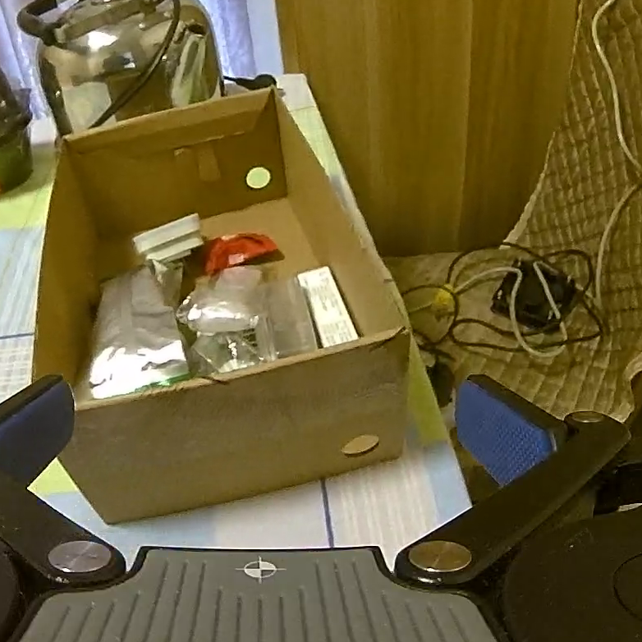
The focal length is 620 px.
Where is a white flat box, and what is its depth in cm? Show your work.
Location: (171, 240)
Edge pixels: (142, 256), (201, 232)
Size in the image = sqrt((201 - 142)^2 + (256 - 232)^2) = 64 px
Physical size ≈ 5.7 cm
Distance from the camera = focal length * physical size / size in the image = 620 * 5.7 / 64 = 55.2 cm
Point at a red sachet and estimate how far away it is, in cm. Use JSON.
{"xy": [236, 252], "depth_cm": 56.2}
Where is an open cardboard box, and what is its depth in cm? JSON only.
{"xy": [220, 437], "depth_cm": 33.4}
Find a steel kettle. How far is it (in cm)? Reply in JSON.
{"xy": [130, 59], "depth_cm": 64.0}
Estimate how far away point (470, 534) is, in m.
0.061
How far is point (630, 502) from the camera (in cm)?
7.4
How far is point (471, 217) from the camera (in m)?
1.093
